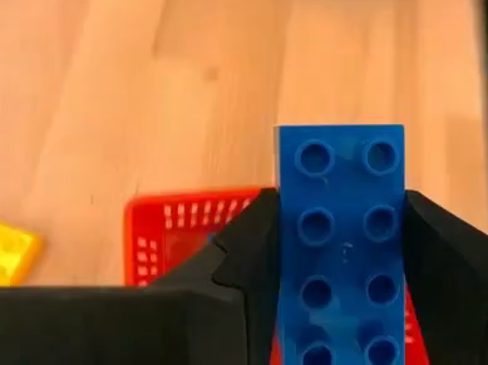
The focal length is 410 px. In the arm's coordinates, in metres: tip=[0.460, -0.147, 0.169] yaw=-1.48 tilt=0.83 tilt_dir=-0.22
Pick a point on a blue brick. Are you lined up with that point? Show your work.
Blue brick: pixel (341, 245)
Spot straight below the gripper: (342, 213)
Offset right in the picture ≈ -0.004 m
Offset up in the picture ≈ -0.010 m
Picture right, in the arm's axes = (cos(yaw), sin(yaw)) = (cos(-1.48), sin(-1.48)) = (0.091, -0.996)
Picture up, in the arm's axes = (-sin(yaw), cos(yaw)) = (0.996, 0.091)
Move = offset right · picture right + offset up · picture up = -0.004 · (0.091, -0.996) + (-0.010) · (0.996, 0.091) = (-0.010, 0.003) m
Target = tip + move = (0.460, -0.147) + (-0.010, 0.003) = (0.450, -0.144) m
Length of the move = √((-0.010)² + 0.003²) = 0.010 m
Lined up (within 0.02 m)? 0.010 < 0.02, so yes
